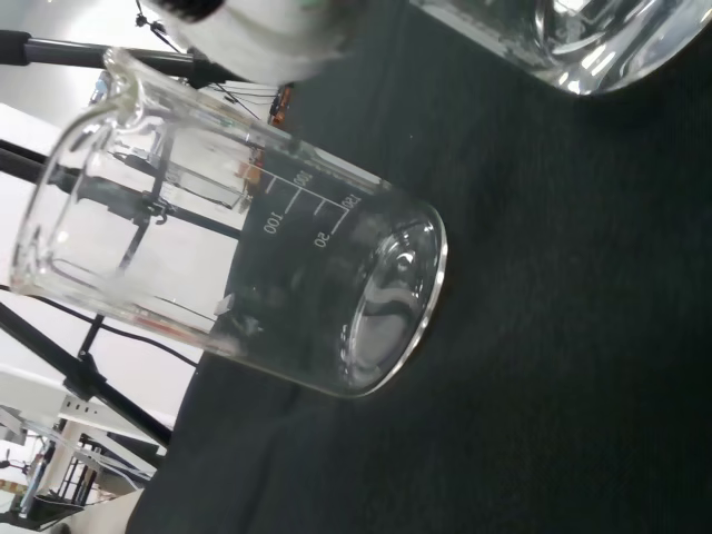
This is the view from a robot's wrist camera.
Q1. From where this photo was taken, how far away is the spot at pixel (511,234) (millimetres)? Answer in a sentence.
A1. Relative to the camera, the spot at pixel (511,234) sits at a depth of 160mm.

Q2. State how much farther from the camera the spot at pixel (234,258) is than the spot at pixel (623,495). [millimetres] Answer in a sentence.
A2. The offset in depth of the spot at pixel (234,258) relative to the spot at pixel (623,495) is 72mm.

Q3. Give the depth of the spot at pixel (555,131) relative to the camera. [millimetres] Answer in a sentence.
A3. From the lens, the spot at pixel (555,131) is about 160mm away.

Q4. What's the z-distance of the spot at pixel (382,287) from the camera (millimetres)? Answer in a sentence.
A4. As far as I can tell, the spot at pixel (382,287) is 190mm from the camera.

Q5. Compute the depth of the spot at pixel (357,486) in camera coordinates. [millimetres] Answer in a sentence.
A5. The z-distance from the camera to the spot at pixel (357,486) is 177mm.

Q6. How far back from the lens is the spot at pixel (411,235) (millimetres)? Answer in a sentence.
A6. The spot at pixel (411,235) appears at a camera distance of 193mm.

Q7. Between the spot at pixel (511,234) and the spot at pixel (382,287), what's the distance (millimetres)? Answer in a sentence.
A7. The Euclidean distance from the spot at pixel (511,234) to the spot at pixel (382,287) measures 44mm.

